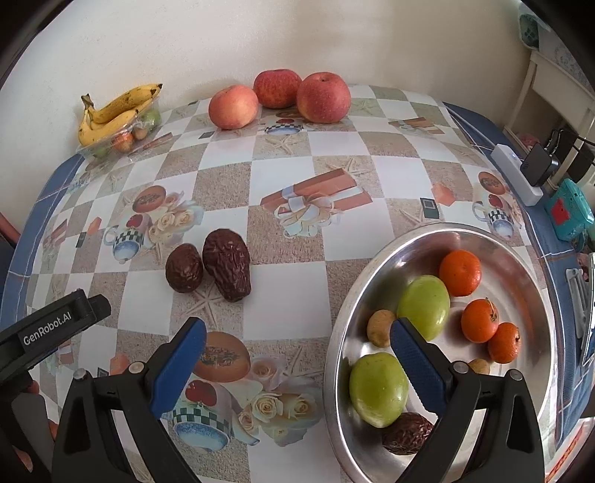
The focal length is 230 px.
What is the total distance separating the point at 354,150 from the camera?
0.771 feet

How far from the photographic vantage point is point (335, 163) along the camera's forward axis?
0.740 ft

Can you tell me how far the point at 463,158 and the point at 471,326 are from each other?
23.2 cm

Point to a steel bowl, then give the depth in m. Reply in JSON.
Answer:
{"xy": [357, 282], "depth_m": 0.141}

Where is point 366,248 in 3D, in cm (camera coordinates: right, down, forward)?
(5.9, -0.6, 18.7)

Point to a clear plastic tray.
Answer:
[123,139]

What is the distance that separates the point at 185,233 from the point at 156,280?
2.12 inches

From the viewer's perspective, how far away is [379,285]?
0.495 ft

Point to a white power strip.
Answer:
[517,175]

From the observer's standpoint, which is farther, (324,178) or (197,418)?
(324,178)

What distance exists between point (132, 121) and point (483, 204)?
52.8 cm

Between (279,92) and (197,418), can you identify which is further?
(279,92)

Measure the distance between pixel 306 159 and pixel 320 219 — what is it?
80 mm

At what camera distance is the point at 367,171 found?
0.719 ft

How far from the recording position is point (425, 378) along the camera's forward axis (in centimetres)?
6.8

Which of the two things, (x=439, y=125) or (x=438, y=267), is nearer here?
(x=438, y=267)

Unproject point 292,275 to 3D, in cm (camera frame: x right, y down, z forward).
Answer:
(-0.3, 1.6, 17.9)

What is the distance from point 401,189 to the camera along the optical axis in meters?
0.21

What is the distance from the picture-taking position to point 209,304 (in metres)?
0.17

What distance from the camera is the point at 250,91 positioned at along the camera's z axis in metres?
0.25
